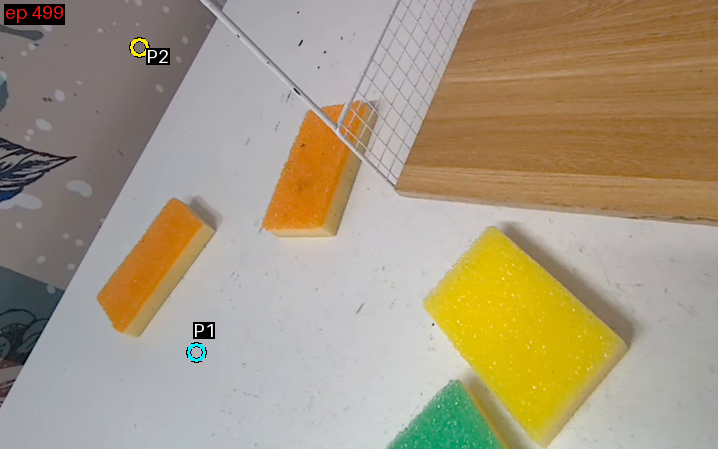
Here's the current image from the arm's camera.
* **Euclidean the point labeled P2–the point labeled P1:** 0.487 metres
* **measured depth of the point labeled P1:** 0.507 metres
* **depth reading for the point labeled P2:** 0.838 metres
